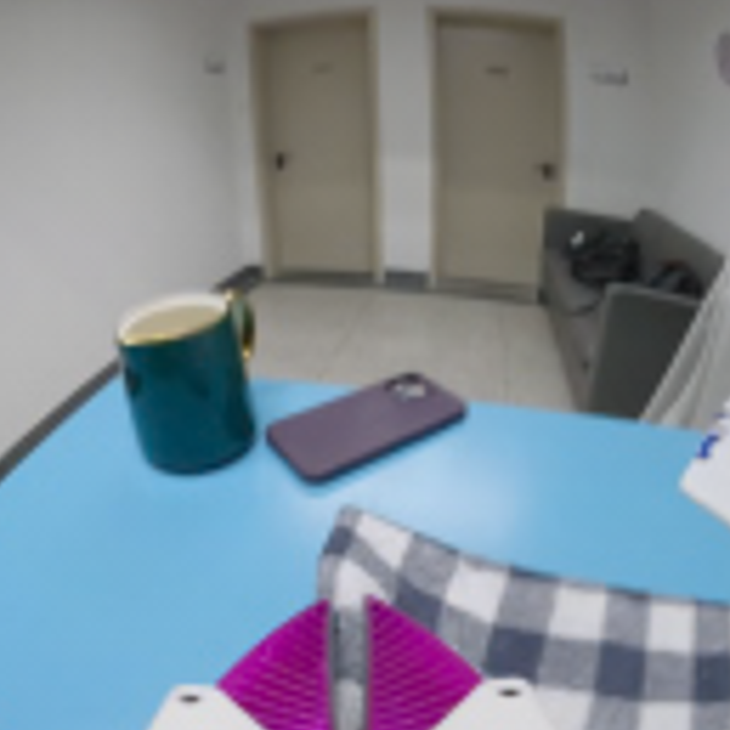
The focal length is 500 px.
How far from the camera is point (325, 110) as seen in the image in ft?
11.587

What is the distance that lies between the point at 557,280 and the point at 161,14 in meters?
2.937

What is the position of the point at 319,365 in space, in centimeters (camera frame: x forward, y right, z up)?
(259.1, -23.5, 0.3)

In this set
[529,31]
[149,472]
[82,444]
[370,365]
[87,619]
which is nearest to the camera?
[87,619]

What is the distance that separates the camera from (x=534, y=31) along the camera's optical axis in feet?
9.452

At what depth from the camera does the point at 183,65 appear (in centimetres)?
273.5

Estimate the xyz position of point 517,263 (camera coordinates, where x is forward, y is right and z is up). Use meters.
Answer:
(3.662, 1.182, 0.802)

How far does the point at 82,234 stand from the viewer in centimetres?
212.4

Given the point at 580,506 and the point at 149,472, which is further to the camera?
the point at 149,472

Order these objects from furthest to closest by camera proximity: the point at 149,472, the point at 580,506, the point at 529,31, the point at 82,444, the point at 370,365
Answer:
the point at 529,31 > the point at 370,365 > the point at 82,444 > the point at 149,472 > the point at 580,506

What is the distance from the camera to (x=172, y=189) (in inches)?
113.17

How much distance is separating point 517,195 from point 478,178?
321 mm

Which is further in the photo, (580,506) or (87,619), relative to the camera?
(580,506)

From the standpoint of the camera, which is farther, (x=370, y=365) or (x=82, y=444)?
(x=370, y=365)

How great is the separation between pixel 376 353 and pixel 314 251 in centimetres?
168.1

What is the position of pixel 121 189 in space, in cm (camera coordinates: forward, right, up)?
(238.2, -131.6, 100.3)

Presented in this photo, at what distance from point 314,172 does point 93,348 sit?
2.288 m

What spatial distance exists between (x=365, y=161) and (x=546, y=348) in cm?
201.2

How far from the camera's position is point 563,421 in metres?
0.437

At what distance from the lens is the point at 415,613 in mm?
245

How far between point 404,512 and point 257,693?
254mm

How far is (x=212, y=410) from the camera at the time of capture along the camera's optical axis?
35.7 centimetres

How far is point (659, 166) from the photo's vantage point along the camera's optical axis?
9.198ft
